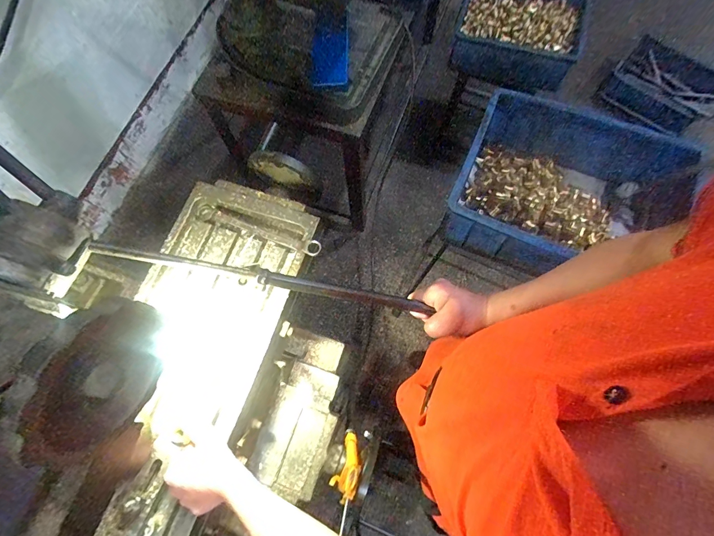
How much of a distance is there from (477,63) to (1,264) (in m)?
1.519

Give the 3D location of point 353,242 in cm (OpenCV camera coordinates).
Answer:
(-1.5, -10.4, 152.1)

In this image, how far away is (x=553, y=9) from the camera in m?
1.187

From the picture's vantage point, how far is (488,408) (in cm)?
30.8

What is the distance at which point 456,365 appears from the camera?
40.3 cm

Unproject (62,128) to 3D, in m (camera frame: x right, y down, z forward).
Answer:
(-1.036, -0.490, 1.287)

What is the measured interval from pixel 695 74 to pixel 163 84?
2.228m

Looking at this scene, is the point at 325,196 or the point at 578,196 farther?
the point at 325,196

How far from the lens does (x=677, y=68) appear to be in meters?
1.466

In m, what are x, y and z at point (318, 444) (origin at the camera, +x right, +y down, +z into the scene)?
(-0.070, 0.324, 0.672)

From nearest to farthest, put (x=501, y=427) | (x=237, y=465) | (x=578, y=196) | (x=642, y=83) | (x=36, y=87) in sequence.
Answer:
(x=501, y=427) → (x=237, y=465) → (x=578, y=196) → (x=36, y=87) → (x=642, y=83)

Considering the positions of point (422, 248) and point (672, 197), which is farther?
point (422, 248)

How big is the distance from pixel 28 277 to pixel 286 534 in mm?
337

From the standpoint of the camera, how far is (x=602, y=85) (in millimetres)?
1541

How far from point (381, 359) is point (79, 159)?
1.364m

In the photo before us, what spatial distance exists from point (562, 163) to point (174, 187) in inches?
65.86

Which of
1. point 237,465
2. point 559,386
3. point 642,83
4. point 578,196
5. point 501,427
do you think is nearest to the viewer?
point 559,386

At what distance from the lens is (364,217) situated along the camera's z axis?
59.26 inches

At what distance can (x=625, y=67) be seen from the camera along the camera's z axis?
153.4 centimetres

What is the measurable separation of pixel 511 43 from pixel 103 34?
139.9 cm

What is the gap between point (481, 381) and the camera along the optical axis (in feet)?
1.099

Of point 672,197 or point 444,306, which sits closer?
point 444,306

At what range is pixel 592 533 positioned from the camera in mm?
159
